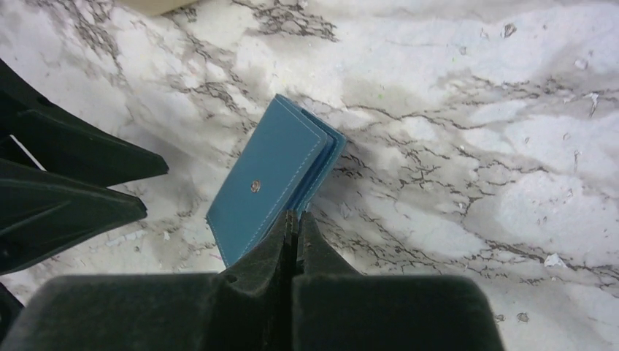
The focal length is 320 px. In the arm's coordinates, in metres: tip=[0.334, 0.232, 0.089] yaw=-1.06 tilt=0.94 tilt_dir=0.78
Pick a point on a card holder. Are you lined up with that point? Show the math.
Card holder: at (285, 164)
Going straight down, the gripper lands at: (341, 206)
Error right in the picture: about -0.021 m
Error up in the picture: about 0.028 m
Picture right, in the arm's axes = (cos(yaw), sin(yaw)) = (cos(-1.06), sin(-1.06)) = (0.489, -0.872)
Picture up, in the arm's axes = (-sin(yaw), cos(yaw)) = (0.872, 0.489)
Move = error right * picture right + error up * picture up = -0.021 * (0.489, -0.872) + 0.028 * (0.872, 0.489) = (0.014, 0.032) m
Target = tip + move = (0.334, 0.232) + (0.014, 0.032) = (0.348, 0.264) m
Length of the move = sqrt(0.014^2 + 0.032^2) = 0.035 m
Lined up (within 0.02 m)? 0.035 >= 0.02, so no
